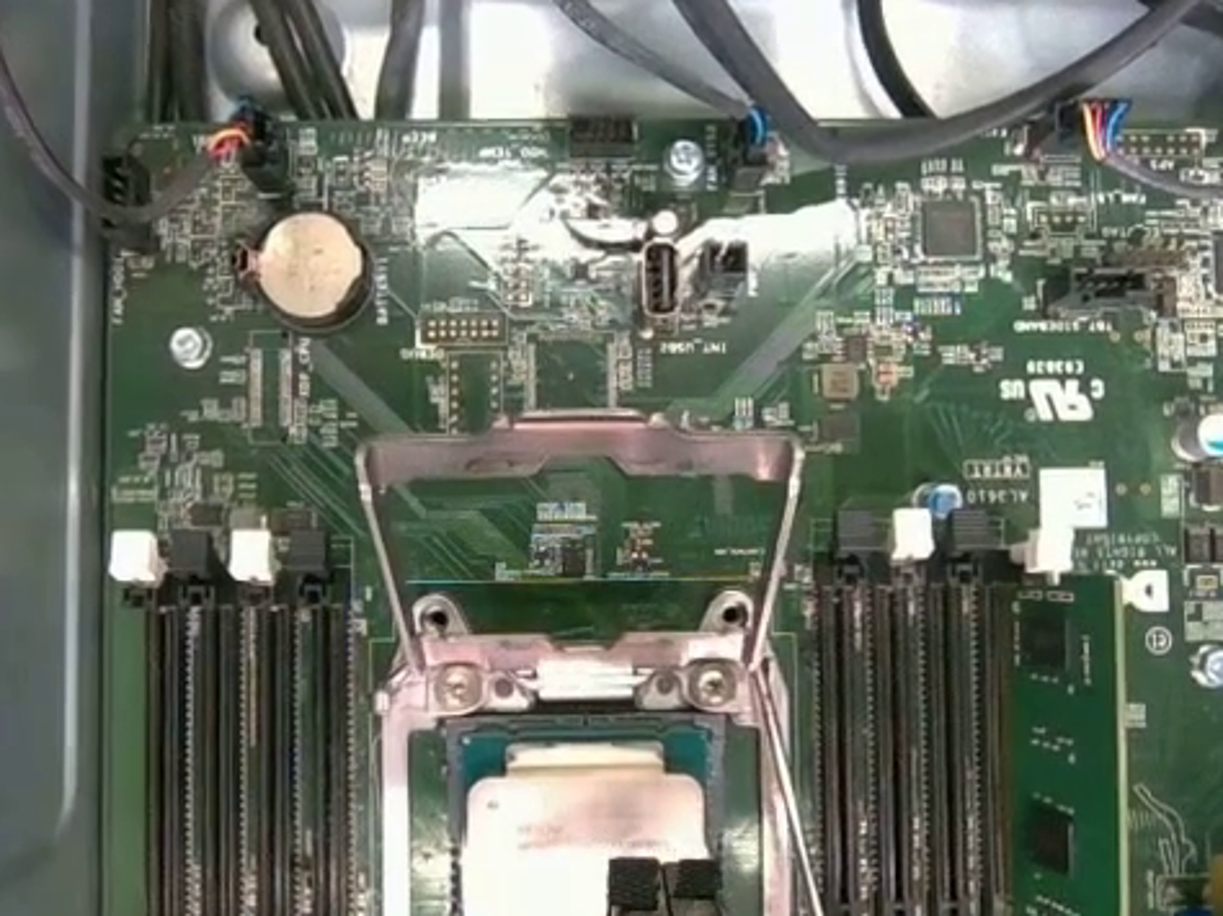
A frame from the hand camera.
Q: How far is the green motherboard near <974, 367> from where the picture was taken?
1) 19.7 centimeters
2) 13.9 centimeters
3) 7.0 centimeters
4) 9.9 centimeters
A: 1
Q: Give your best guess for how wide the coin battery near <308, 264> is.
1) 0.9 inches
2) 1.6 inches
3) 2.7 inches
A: 1
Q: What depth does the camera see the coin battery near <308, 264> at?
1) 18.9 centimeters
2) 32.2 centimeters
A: 1
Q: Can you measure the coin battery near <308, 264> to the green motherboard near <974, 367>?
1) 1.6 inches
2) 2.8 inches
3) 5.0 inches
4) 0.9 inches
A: 3
